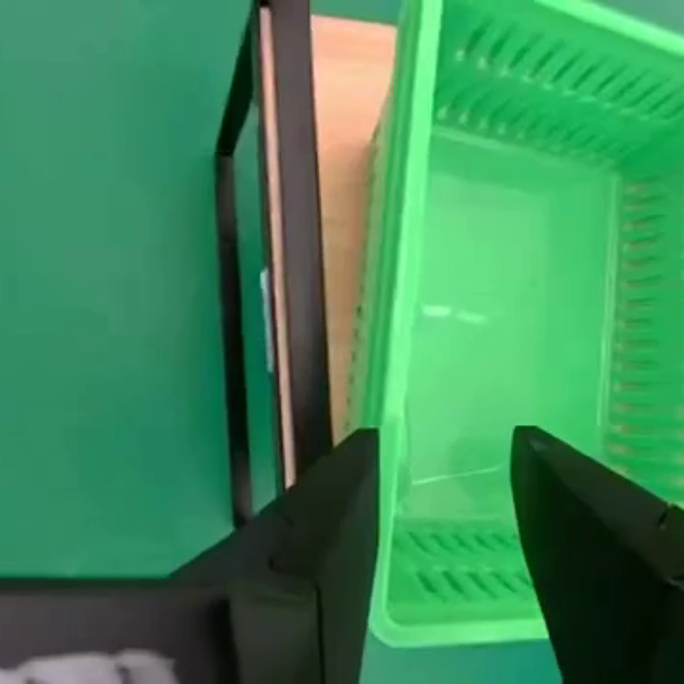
Operator: I need to know whether the bright green perforated plastic basket at x=572, y=303 is less than 7.5 cm from the hand's fingertips.
Robot: No.
